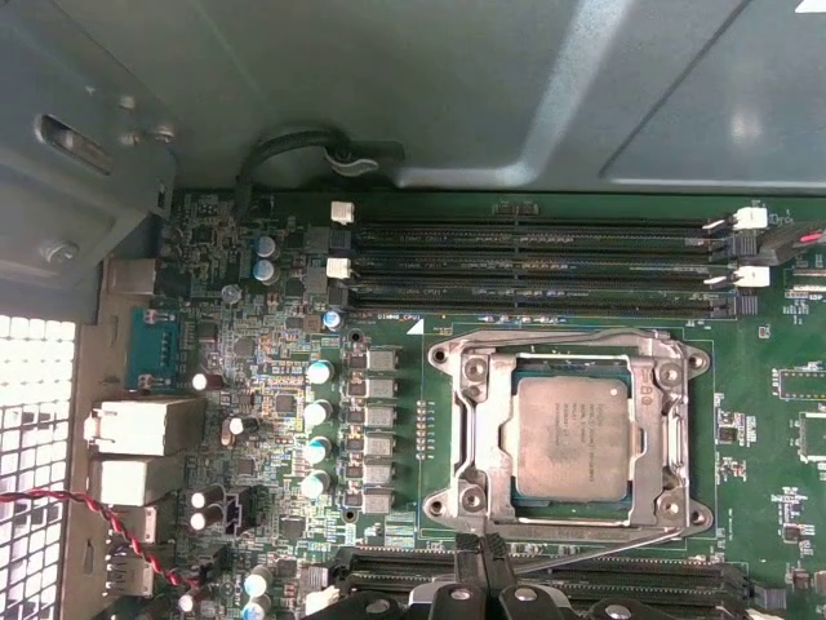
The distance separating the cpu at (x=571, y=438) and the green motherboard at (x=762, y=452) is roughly 71 mm.
